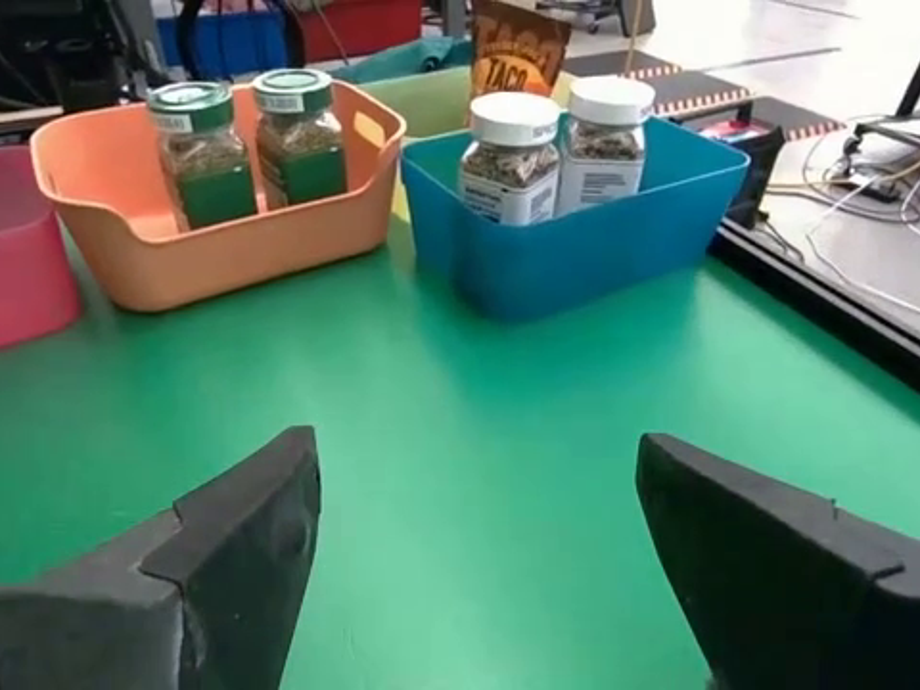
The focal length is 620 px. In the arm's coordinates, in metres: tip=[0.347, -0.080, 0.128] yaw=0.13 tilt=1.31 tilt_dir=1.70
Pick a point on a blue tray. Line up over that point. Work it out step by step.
Blue tray: at (526, 271)
Going straight down, the gripper lands: below the picture
Gap right in the picture ≈ 0.041 m
Gap up in the picture ≈ 0.212 m
Picture right, in the arm's axes = (cos(yaw), sin(yaw)) = (cos(0.13), sin(0.13)) = (0.992, 0.130)
Picture up, in the arm's axes = (-sin(yaw), cos(yaw)) = (-0.130, 0.992)
Move = gap right × picture right + gap up × picture up = 0.041 × (0.992, 0.130) + 0.212 × (-0.130, 0.992) = (0.013, 0.216) m
Goal = tip + move = (0.347, -0.080) + (0.013, 0.216) = (0.360, 0.136) m
Length of the move = √(0.013² + 0.216²) = 0.216 m
Lined up before moving (within 0.02 m)? 0.216 ≥ 0.02, so no
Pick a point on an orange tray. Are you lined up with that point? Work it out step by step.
Orange tray: at (163, 267)
Going straight down, the gripper lands: below the picture
Gap right in the picture ≈ -0.154 m
Gap up in the picture ≈ 0.221 m
Picture right, in the arm's axes = (cos(yaw), sin(yaw)) = (cos(0.13), sin(0.13)) = (0.992, 0.130)
Picture up, in the arm's axes = (-sin(yaw), cos(yaw)) = (-0.130, 0.992)
Move = gap right × picture right + gap up × picture up = -0.154 × (0.992, 0.130) + 0.221 × (-0.130, 0.992) = (-0.181, 0.199) m
Goal = tip + move = (0.347, -0.080) + (-0.181, 0.199) = (0.166, 0.119) m
Length of the move = √((-0.181)² + 0.199²) = 0.269 m
Lined up (within 0.02 m)? 0.269 ≥ 0.02, so no
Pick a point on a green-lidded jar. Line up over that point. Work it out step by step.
Green-lidded jar: at (299, 150)
Going straight down, the gripper lands: below the picture
Gap right in the picture ≈ -0.082 m
Gap up in the picture ≈ 0.272 m
Picture right, in the arm's axes = (cos(yaw), sin(yaw)) = (cos(0.13), sin(0.13)) = (0.992, 0.130)
Picture up, in the arm's axes = (-sin(yaw), cos(yaw)) = (-0.130, 0.992)
Move = gap right × picture right + gap up × picture up = -0.082 × (0.992, 0.130) + 0.272 × (-0.130, 0.992) = (-0.117, 0.259) m
Goal = tip + move = (0.347, -0.080) + (-0.117, 0.259) = (0.230, 0.179) m
Length of the move = √((-0.117)² + 0.259²) = 0.284 m
Lined up before moving (within 0.02 m)? 0.284 ≥ 0.02, so no
